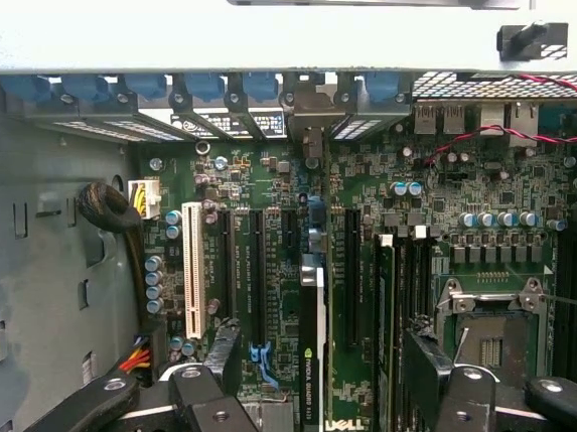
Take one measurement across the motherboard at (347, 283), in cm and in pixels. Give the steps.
Physical span ~ 27.2 cm
Edges: (149, 306), (558, 259)
Span in pixels = sqrt((558 - 149)**2 + (306 - 259)**2) = 412 px
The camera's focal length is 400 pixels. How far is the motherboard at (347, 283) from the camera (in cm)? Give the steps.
Distance from the camera = focal length * physical span / span in pixels = 400 * 27.2 / 412 = 26.4 cm
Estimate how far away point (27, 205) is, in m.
0.159
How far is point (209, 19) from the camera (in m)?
0.104
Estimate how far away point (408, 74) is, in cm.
14.6
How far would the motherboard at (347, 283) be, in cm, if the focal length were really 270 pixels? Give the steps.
Distance from the camera = focal length * physical span / span in pixels = 270 * 27.2 / 412 = 17.8 cm
